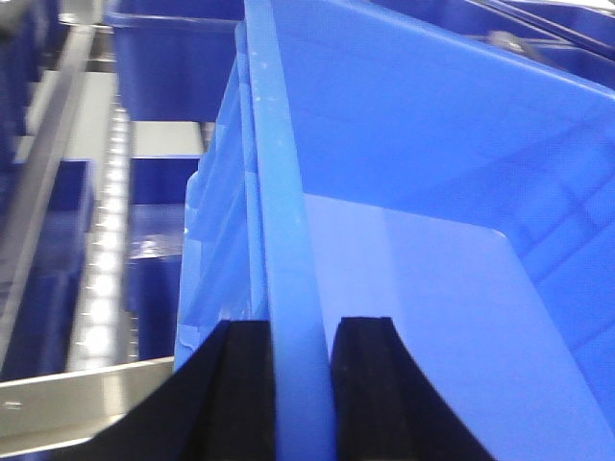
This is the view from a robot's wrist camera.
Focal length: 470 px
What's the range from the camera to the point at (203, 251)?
Around 0.331m
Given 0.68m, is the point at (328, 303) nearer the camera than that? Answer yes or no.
Yes
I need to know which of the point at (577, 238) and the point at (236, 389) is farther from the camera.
The point at (577, 238)
